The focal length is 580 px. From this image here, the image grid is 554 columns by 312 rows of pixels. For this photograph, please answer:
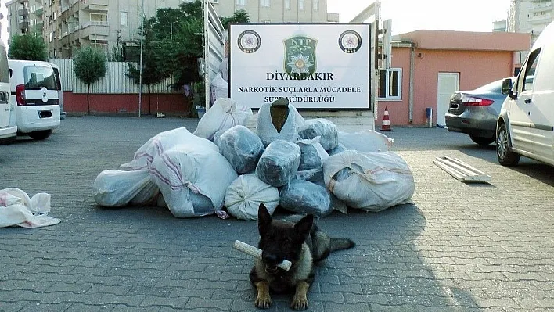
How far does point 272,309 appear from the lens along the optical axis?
12.1 feet

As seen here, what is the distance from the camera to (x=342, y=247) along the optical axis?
5.06 m

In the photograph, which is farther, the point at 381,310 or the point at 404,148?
the point at 404,148

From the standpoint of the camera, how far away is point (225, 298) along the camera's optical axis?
390cm

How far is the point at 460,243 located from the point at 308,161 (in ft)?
6.76

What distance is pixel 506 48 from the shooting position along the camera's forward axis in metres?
24.3

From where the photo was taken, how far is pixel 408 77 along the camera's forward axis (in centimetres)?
2441

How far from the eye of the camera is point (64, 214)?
6578 mm

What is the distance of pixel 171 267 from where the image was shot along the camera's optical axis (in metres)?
4.61

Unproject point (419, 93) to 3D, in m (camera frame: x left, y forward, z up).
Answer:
(-5.99, 24.47, 2.64)

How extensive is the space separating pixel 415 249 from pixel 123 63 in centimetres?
3394

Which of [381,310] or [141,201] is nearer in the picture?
[381,310]

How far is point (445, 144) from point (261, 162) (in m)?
10.3

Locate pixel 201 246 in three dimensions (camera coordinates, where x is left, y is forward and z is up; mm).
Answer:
(680, 5227, -818)

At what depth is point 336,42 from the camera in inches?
414

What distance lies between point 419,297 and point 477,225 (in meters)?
2.43

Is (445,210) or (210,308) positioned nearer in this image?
(210,308)

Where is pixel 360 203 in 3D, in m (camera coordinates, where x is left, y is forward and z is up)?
(-0.94, 6.55, -0.54)

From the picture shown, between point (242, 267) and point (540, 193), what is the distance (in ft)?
16.7

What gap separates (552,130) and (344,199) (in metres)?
3.31

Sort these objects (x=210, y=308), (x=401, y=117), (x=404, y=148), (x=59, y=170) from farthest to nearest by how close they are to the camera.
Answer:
1. (x=401, y=117)
2. (x=404, y=148)
3. (x=59, y=170)
4. (x=210, y=308)

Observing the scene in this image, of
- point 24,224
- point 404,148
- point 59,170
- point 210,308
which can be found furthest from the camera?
point 404,148

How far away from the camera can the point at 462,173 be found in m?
9.05
